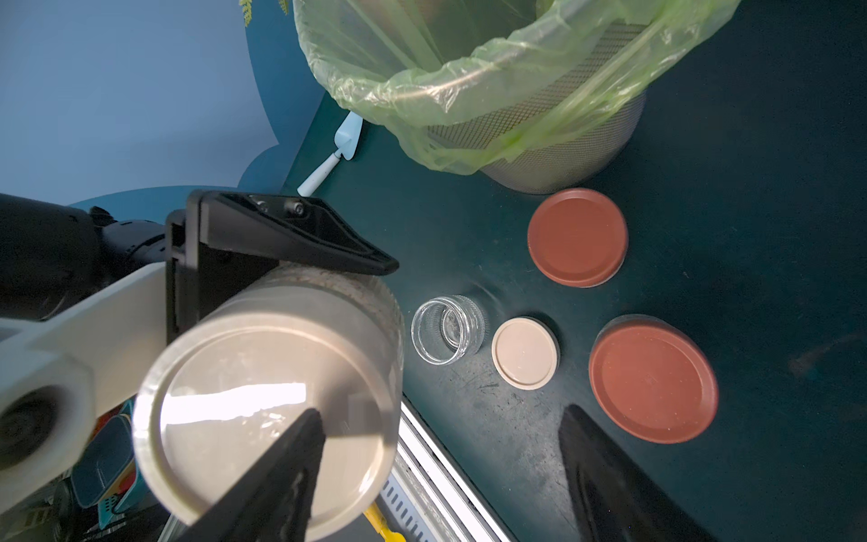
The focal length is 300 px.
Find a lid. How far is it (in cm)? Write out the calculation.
Location: (576, 232)
Endpoints: (577, 189), (577, 286)
Size in pixels = 286 − 189 = 97 px
True size ≈ 8.1 cm
Distance from the camera = focal length × true size / size in pixels = 300 × 8.1 / 97 = 25.1 cm
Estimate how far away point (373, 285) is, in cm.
13.4
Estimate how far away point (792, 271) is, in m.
0.28
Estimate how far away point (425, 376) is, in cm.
45.6
